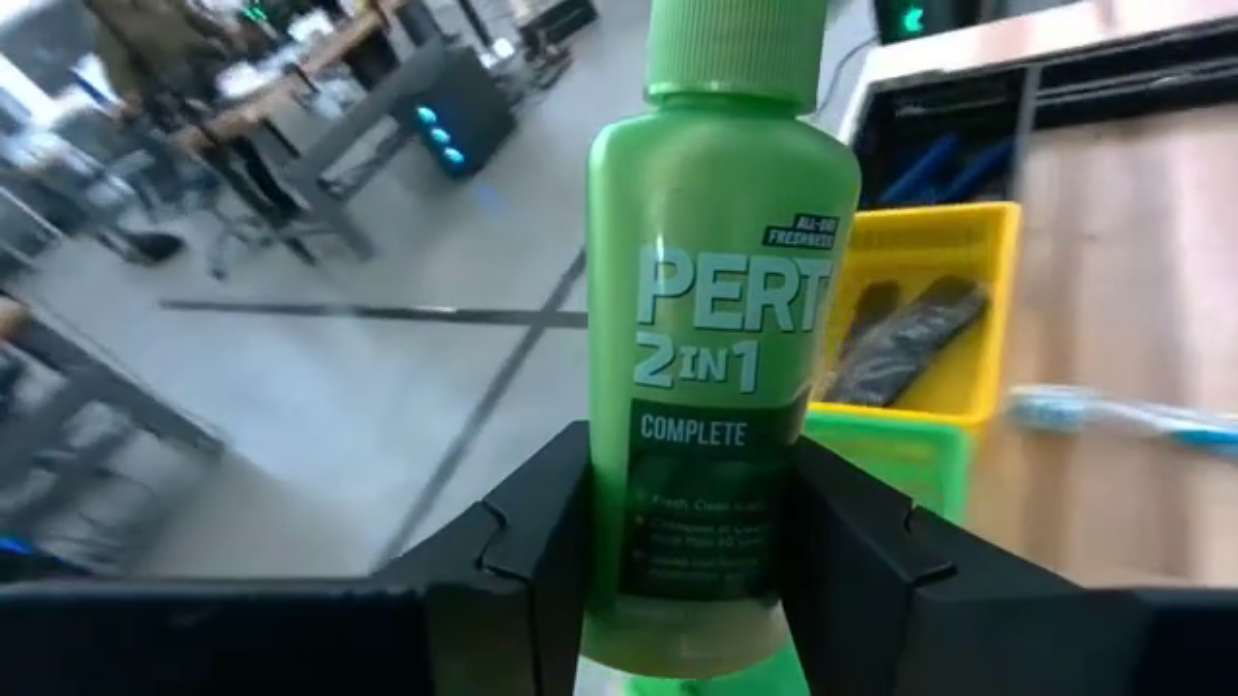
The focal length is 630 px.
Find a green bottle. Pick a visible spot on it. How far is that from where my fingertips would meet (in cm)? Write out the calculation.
Where the fingertips would meet: pixel (680, 462), depth ≈ 11.0 cm
Green bottle: pixel (724, 184), depth ≈ 7.3 cm
Ahead = object depth - fingertip depth = 7.3 - 11.0 = -3.7 cm
Right of the fingertips ≈ 0.2 cm
Down from the fingertips ≈ -3.9 cm
Total distance = √(ahead² + right² + down²) = √((-3.7)² + 0.2² + (-3.9)²) = 5.4 cm
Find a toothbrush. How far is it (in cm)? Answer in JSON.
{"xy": [1051, 406], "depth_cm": 30.3}
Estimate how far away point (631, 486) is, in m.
0.084
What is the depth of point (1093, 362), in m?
0.317
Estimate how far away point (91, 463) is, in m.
2.541
